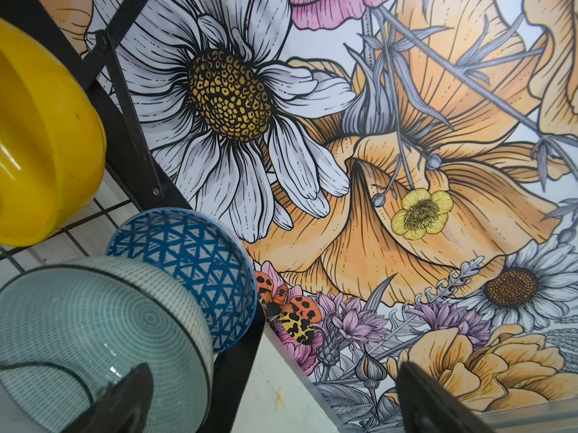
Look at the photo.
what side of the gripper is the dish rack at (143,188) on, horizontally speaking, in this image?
left
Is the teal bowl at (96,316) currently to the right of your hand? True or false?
false
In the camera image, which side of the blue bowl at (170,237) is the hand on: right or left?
right
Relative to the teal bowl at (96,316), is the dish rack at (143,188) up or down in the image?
up
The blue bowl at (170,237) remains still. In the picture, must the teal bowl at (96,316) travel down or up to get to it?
up
